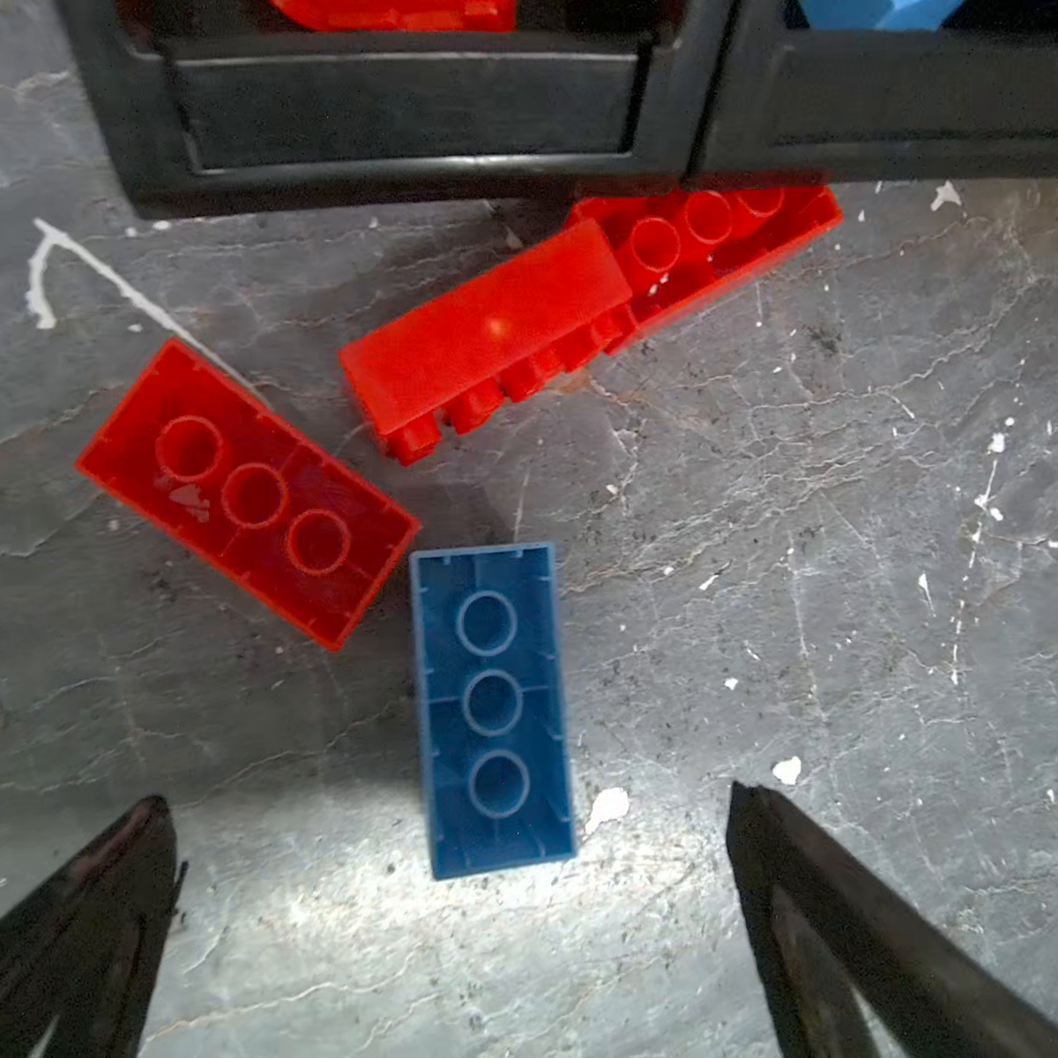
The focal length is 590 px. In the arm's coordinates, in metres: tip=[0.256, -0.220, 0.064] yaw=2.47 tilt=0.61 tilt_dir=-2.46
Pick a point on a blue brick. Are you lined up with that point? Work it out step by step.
Blue brick: at (491, 711)
Spot straight below the gripper: (434, 780)
Offset right in the image ≈ 0.013 m
Offset up in the image ≈ 0.011 m
Image right, in the arm's axes = (cos(yaw), sin(yaw)) = (cos(2.47), sin(2.47)) = (-0.783, 0.622)
Image up, in the arm's axes = (-sin(yaw), cos(yaw)) = (-0.622, -0.783)
Move = offset right × image right + offset up × image up = 0.013 × (-0.783, 0.622) + 0.011 × (-0.622, -0.783) = (-0.017, -0.001) m
Target = tip + move = (0.256, -0.220) + (-0.017, -0.001) = (0.239, -0.221) m
Distance to move = √((-0.017)² + (-0.001)²) = 0.017 m
Lined up (within 0.02 m)? 0.017 < 0.02, so yes
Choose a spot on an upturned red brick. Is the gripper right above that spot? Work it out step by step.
Upturned red brick: at (248, 495)
Spot straight below the gripper: (434, 780)
Offset right in the image ≈ -0.041 m
Offset up in the image ≈ 0.056 m
Image right, in the arm's axes = (cos(yaw), sin(yaw)) = (cos(2.47), sin(2.47)) = (-0.783, 0.622)
Image up, in the arm's axes = (-sin(yaw), cos(yaw)) = (-0.622, -0.783)
Move = offset right × image right + offset up × image up = -0.041 × (-0.783, 0.622) + 0.056 × (-0.622, -0.783) = (-0.003, -0.069) m
Target = tip + move = (0.256, -0.220) + (-0.003, -0.069) = (0.253, -0.289) m
Distance to move = √((-0.003)² + (-0.069)²) = 0.069 m
Lined up (within 0.02 m)? 0.069 ≥ 0.02, so no
